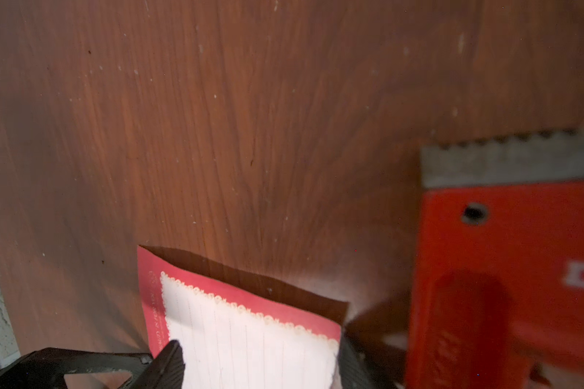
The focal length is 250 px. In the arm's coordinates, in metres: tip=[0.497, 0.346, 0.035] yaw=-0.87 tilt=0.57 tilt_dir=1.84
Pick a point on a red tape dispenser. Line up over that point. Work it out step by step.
Red tape dispenser: at (512, 283)
Spot straight below the gripper: (278, 324)
Offset right in the picture ≈ 0.064 m
Offset up in the picture ≈ 0.046 m
Picture right, in the arm's axes = (cos(yaw), sin(yaw)) = (cos(-0.87), sin(-0.87)) = (0.645, -0.764)
Picture up, in the arm's axes = (-sin(yaw), cos(yaw)) = (0.764, 0.645)
Move = offset right * picture right + offset up * picture up = 0.064 * (0.645, -0.764) + 0.046 * (0.764, 0.645) = (0.076, -0.019) m
Goal = tip + move = (0.497, 0.346) + (0.076, -0.019) = (0.573, 0.327) m
Distance to move = sqrt(0.076^2 + (-0.019)^2) = 0.078 m
Lined up already (within 0.02 m)? 0.078 >= 0.02, so no
